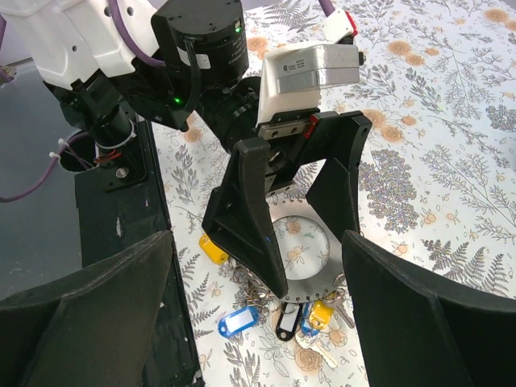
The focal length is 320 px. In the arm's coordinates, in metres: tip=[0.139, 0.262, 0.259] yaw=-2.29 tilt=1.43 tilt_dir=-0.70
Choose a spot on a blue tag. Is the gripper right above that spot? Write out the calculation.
Blue tag: pixel (246, 318)
Going straight down, the gripper lands at: (279, 327)
Gap right in the picture ~ -0.037 m
Gap up in the picture ~ 0.010 m
Picture right, in the arm's axes = (cos(yaw), sin(yaw)) = (cos(-2.29), sin(-2.29)) = (-0.659, -0.752)
Picture up, in the arm's axes = (-sin(yaw), cos(yaw)) = (0.752, -0.659)
Move = gap right * picture right + gap up * picture up = -0.037 * (-0.659, -0.752) + 0.010 * (0.752, -0.659) = (0.032, 0.021) m
Target = tip + move = (0.139, 0.262) + (0.032, 0.021) = (0.171, 0.283) m
Distance to move = sqrt(0.032**2 + 0.021**2) = 0.038 m
Lined up (within 0.02 m)? 0.038 >= 0.02, so no
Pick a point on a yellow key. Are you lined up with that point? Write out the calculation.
Yellow key: pixel (214, 255)
Going straight down, the gripper lands at: (279, 327)
Gap right in the picture ~ -0.079 m
Gap up in the picture ~ 0.085 m
Picture right, in the arm's axes = (cos(yaw), sin(yaw)) = (cos(-2.29), sin(-2.29)) = (-0.659, -0.752)
Picture up, in the arm's axes = (-sin(yaw), cos(yaw)) = (0.752, -0.659)
Move = gap right * picture right + gap up * picture up = -0.079 * (-0.659, -0.752) + 0.085 * (0.752, -0.659) = (0.116, 0.003) m
Target = tip + move = (0.139, 0.262) + (0.116, 0.003) = (0.255, 0.265) m
Distance to move = sqrt(0.116**2 + 0.003**2) = 0.116 m
Lined up (within 0.02 m)? 0.116 >= 0.02, so no
